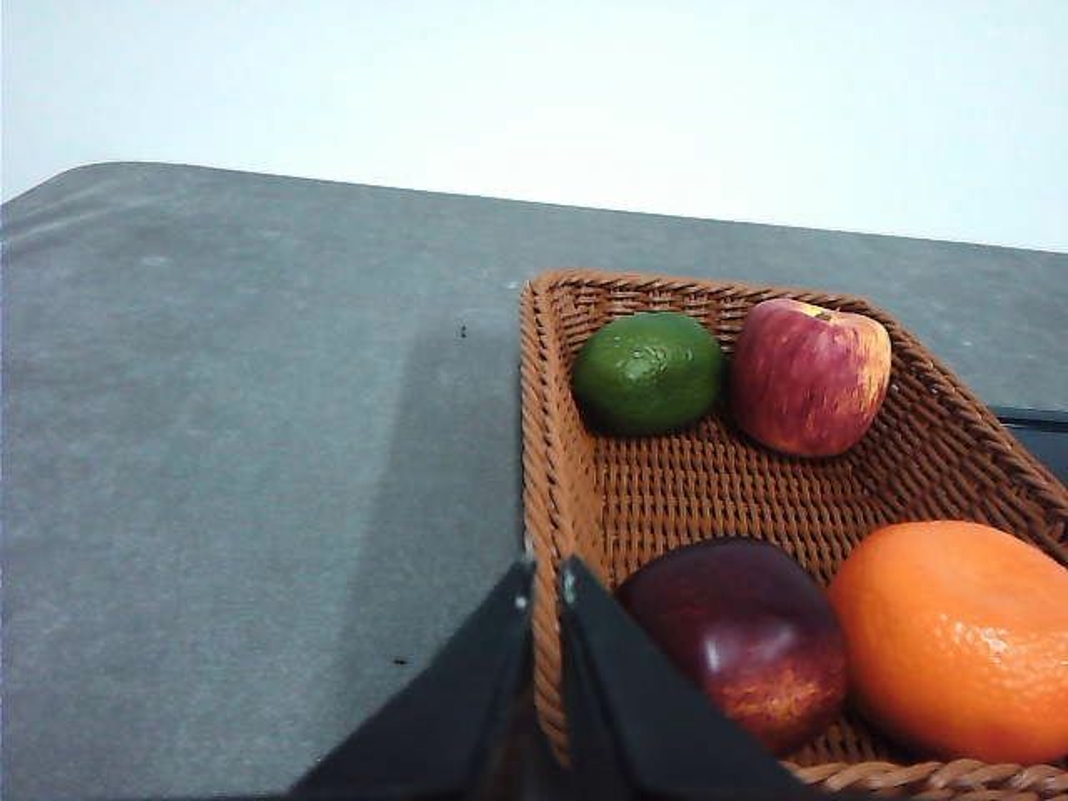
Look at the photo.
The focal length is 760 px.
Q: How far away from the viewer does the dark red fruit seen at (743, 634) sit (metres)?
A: 0.194 m
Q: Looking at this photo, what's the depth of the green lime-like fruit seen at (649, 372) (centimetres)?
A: 33.6 cm
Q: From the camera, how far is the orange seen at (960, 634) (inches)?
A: 8.0 in
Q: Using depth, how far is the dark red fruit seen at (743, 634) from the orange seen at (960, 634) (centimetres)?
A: 6.1 cm
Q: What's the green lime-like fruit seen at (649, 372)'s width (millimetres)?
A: 70 mm
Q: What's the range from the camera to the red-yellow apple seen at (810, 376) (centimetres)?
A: 33.0 cm
